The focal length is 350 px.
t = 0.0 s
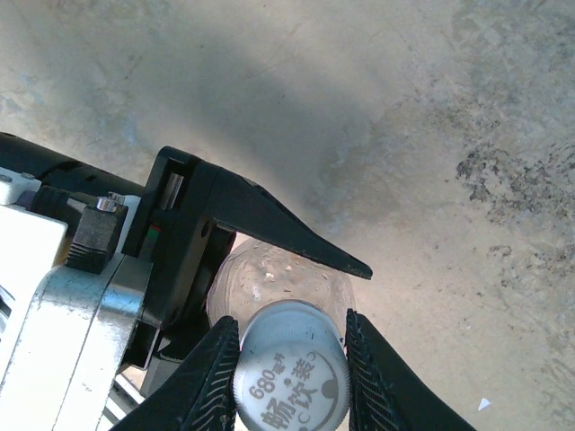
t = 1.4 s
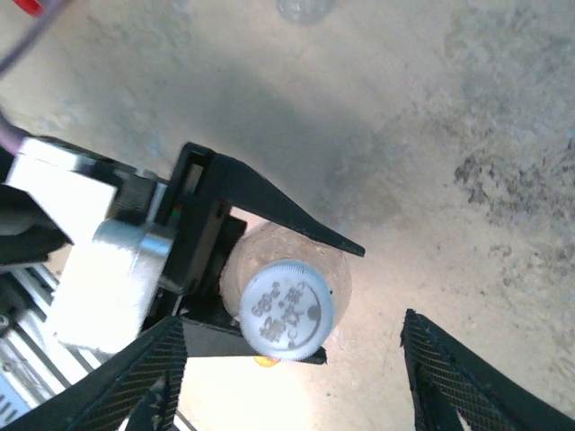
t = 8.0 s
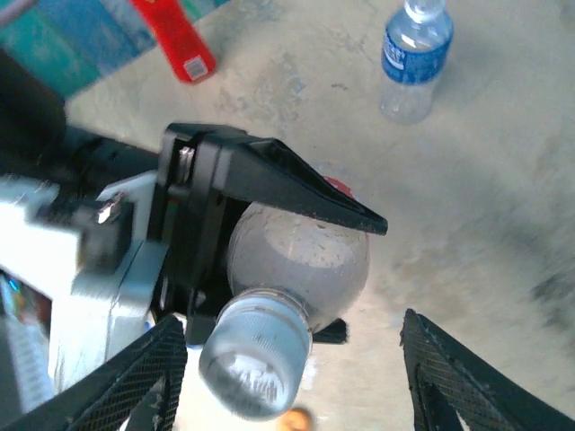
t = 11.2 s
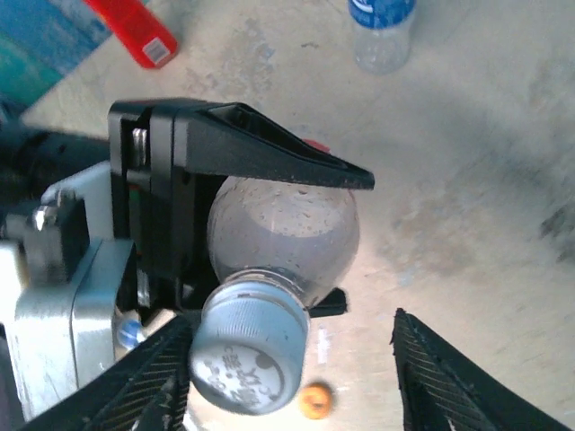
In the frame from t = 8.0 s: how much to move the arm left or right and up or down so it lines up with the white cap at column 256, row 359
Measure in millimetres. left 10 mm, then down 6 mm
